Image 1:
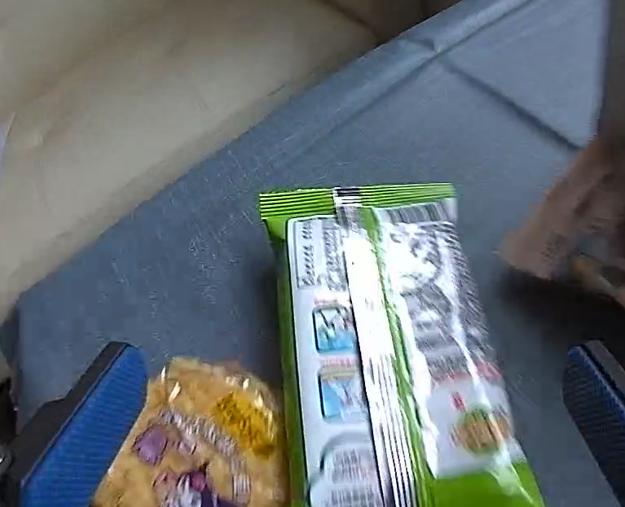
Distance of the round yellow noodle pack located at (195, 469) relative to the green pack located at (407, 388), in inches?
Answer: roughly 2.9in
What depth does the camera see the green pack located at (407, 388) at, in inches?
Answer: roughly 5.6in
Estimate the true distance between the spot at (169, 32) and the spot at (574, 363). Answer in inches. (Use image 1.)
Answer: roughly 40.0in
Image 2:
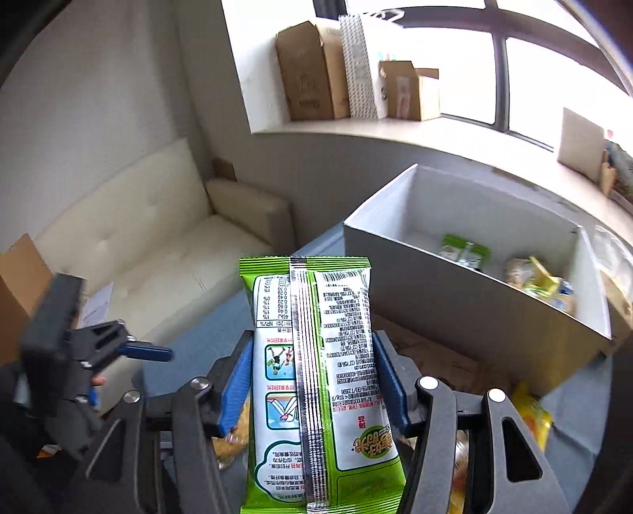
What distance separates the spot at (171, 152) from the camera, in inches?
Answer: roughly 36.7in
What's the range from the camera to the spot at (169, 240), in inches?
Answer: roughly 42.3in
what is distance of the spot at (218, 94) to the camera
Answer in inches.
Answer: roughly 29.1in
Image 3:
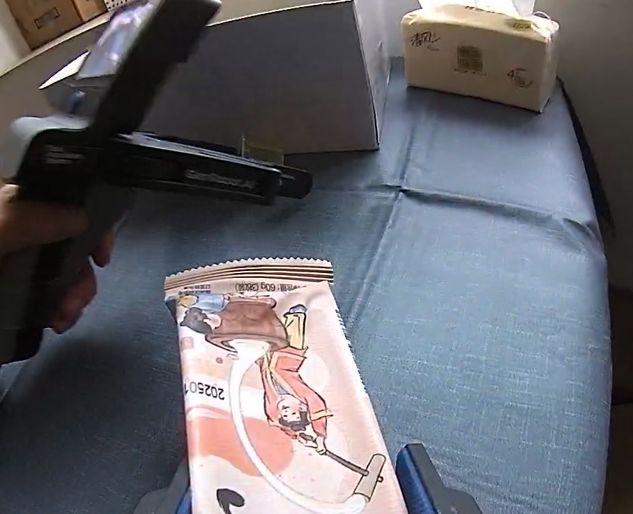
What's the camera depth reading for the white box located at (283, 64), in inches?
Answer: roughly 11.2in
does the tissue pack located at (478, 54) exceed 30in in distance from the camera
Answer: no
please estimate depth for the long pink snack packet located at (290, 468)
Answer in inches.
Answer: roughly 3.6in
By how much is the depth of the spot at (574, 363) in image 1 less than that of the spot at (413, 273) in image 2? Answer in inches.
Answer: 4.2in
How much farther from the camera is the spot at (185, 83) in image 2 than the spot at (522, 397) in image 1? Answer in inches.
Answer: 27.3in
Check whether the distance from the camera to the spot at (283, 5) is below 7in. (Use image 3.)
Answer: no
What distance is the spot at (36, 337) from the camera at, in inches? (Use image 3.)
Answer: roughly 7.7in
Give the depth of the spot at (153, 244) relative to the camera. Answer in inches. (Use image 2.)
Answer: roughly 40.9in
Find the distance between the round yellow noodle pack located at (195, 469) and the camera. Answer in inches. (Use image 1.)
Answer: roughly 6.0in
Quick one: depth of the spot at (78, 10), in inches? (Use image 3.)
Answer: roughly 29.2in
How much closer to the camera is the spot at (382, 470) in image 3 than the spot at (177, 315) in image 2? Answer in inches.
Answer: 23.4in
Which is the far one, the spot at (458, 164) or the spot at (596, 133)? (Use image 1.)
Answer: the spot at (458, 164)
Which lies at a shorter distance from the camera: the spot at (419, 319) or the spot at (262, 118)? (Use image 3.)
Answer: the spot at (419, 319)
